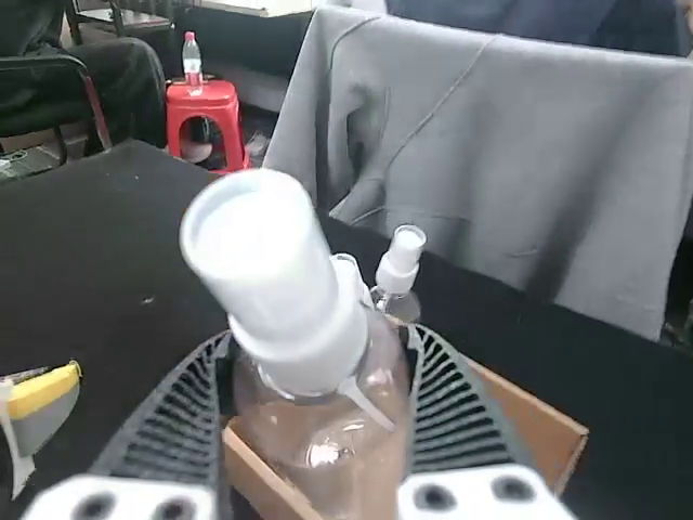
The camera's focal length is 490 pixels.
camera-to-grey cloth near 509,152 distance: 62.5 cm.
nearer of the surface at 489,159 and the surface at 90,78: The surface at 489,159.
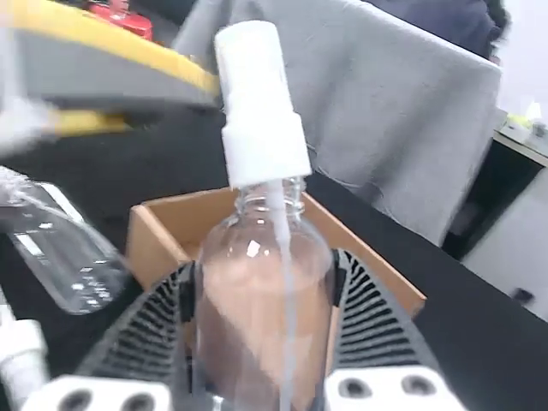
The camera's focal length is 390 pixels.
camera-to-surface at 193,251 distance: 31.7 cm.
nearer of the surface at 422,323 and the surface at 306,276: The surface at 306,276.
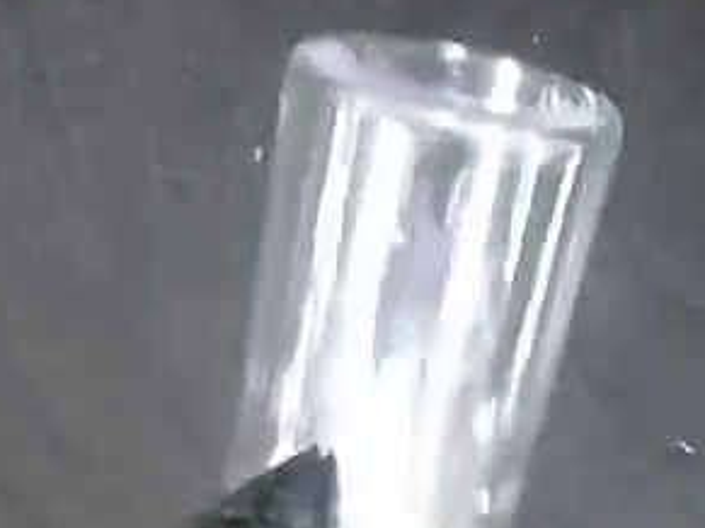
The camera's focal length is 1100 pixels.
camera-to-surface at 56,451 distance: 19.1 cm.
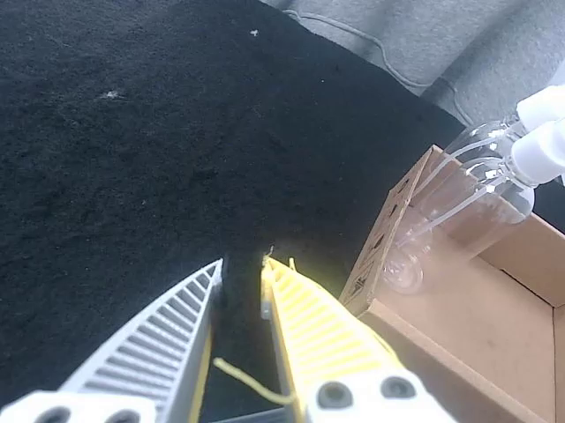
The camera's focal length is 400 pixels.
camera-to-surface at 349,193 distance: 30.8 cm.
